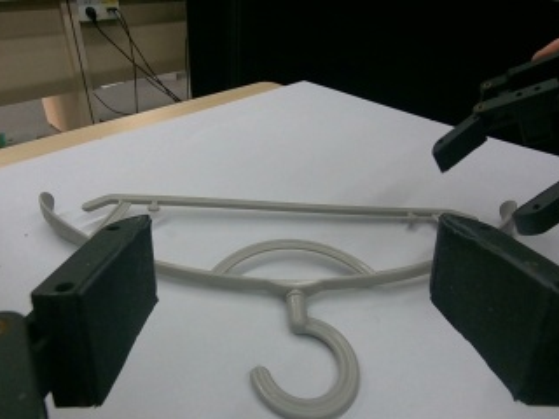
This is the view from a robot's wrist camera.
<question>If you stretched a string from the point at (416, 170) straight to the point at (411, 93), how long would it be?
1: 72.3 cm 2: 21.6 cm 3: 39.5 cm</question>
<answer>1: 72.3 cm</answer>
<question>Between the point at (112, 302) and the point at (476, 79), which is nearer the lens?
1: the point at (476, 79) 2: the point at (112, 302)</question>
<answer>2: the point at (112, 302)</answer>
<question>Please report the distance between the lens and the point at (416, 170).
1: 20.8 cm 2: 44.1 cm</question>
<answer>2: 44.1 cm</answer>
<question>The point at (77, 89) from the point at (476, 79), distance?
1: 150.2 cm 2: 86.5 cm</question>
<answer>1: 150.2 cm</answer>
<question>Work out whether the point at (77, 89) or the point at (411, 93) is the more distant one.
1: the point at (411, 93) 2: the point at (77, 89)</question>
<answer>2: the point at (77, 89)</answer>
